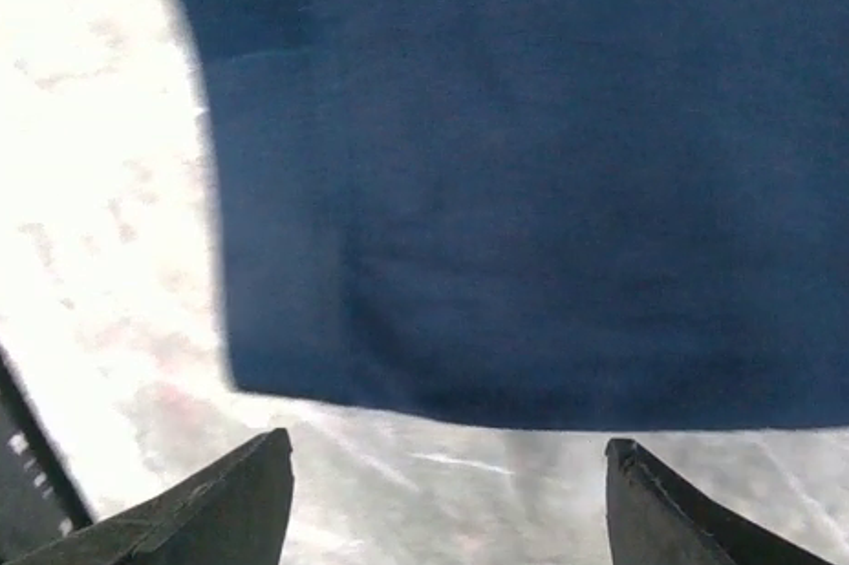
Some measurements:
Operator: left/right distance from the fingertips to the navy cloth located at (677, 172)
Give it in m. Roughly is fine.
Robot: Roughly 0.05 m to the right for the navy cloth located at (677, 172).
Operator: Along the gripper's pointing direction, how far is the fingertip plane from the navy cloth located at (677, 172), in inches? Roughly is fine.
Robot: It's 2 in.
